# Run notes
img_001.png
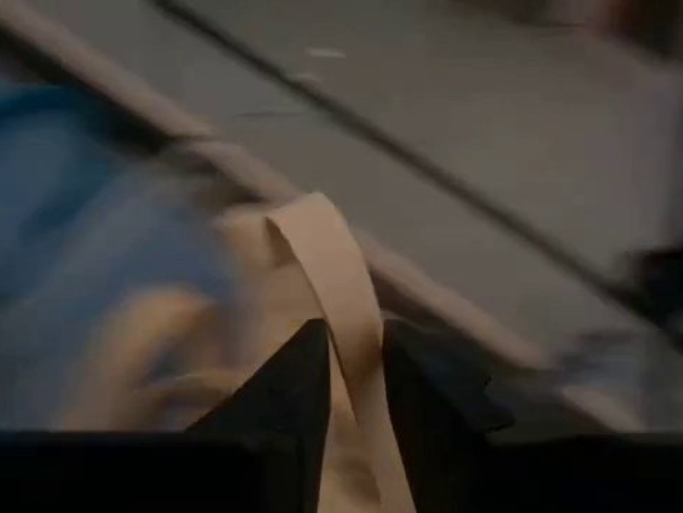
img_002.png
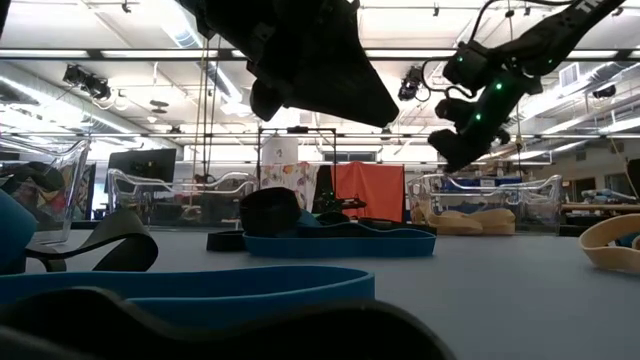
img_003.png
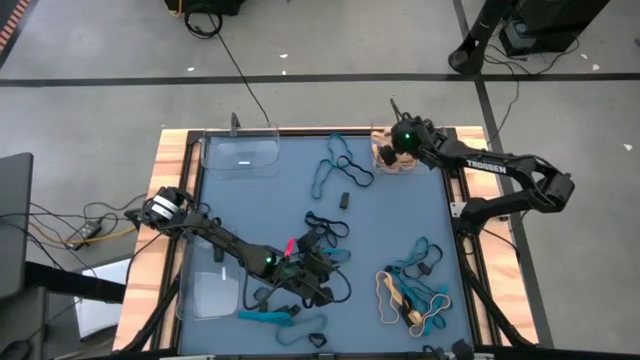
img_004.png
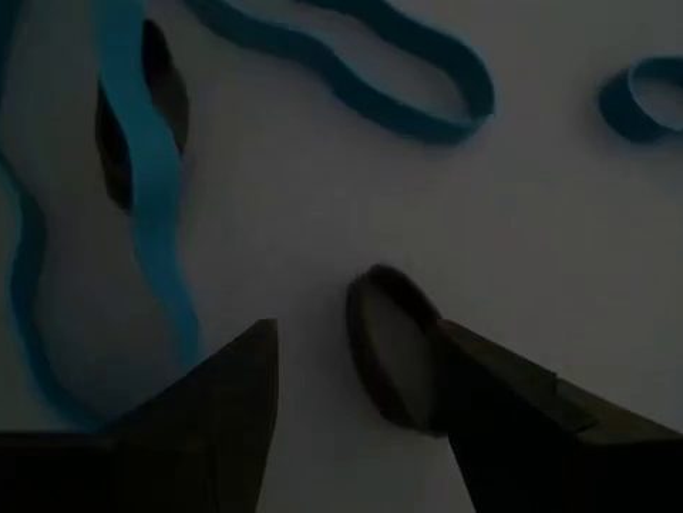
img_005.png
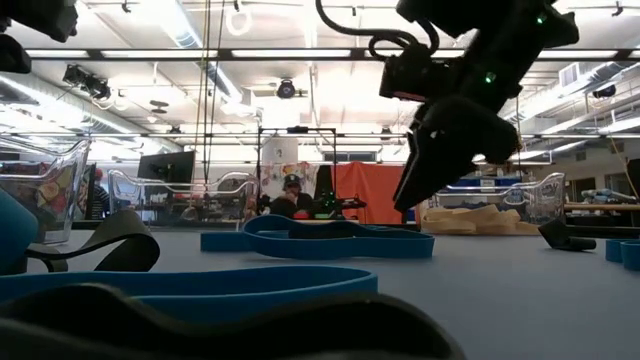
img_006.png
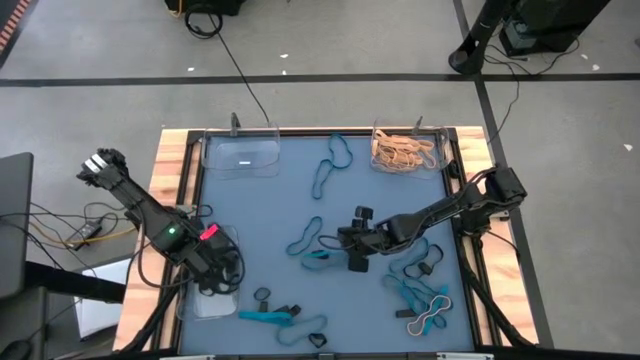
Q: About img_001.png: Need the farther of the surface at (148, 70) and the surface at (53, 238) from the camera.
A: The surface at (148, 70) is deeper.
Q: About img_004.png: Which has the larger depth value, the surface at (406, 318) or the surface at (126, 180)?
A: The surface at (406, 318) lies farther out.
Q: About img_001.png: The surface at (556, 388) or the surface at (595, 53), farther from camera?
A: The surface at (595, 53) is the more distant one.
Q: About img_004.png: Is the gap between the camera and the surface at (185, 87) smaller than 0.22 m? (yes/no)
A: Yes
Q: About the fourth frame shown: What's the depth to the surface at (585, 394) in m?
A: About 0.07 m from the camera.
